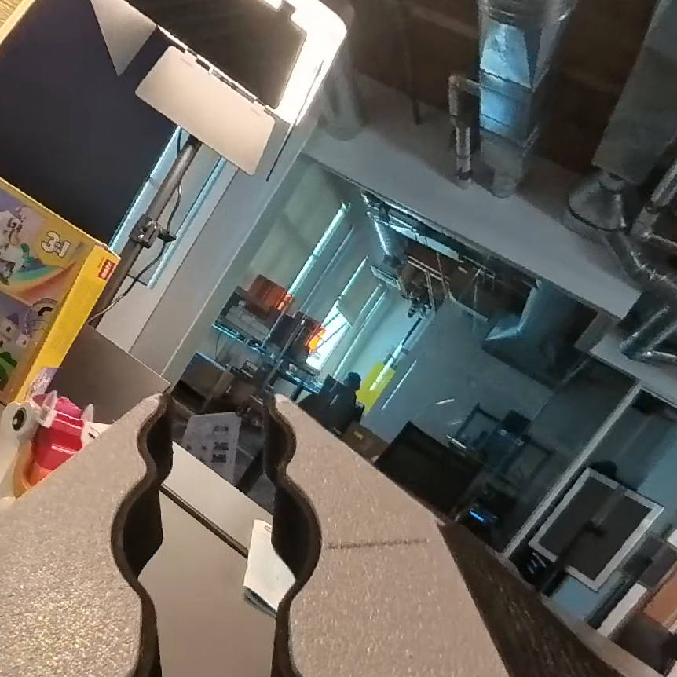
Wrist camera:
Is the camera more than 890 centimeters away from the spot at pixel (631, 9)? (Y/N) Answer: N
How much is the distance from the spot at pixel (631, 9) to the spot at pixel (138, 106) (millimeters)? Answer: ~2679 millimeters
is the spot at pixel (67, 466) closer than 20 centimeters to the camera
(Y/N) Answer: Y
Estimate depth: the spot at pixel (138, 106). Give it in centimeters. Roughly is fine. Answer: ~229 centimeters
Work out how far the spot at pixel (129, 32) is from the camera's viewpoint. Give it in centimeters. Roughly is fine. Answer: ~75 centimeters
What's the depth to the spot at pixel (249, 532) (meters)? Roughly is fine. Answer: ~0.53 meters
